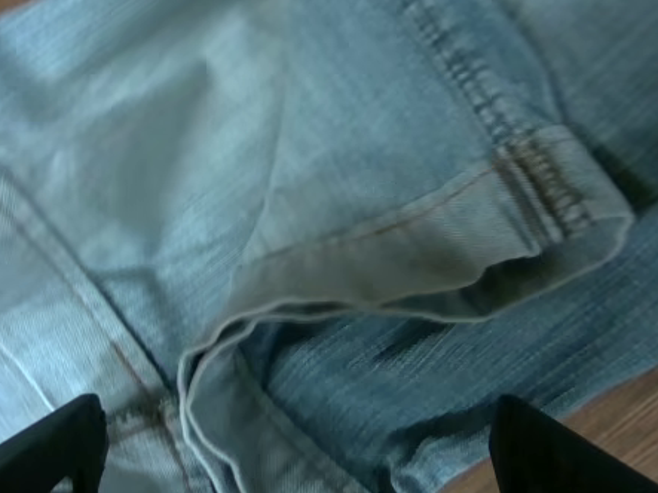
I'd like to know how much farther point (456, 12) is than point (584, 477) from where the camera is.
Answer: About 0.077 meters.
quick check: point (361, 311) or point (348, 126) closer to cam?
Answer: Point (361, 311).
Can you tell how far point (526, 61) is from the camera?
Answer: About 0.142 meters.
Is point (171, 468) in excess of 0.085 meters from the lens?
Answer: Yes.
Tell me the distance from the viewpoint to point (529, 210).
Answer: About 0.130 meters.
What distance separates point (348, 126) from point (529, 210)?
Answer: About 0.062 meters.
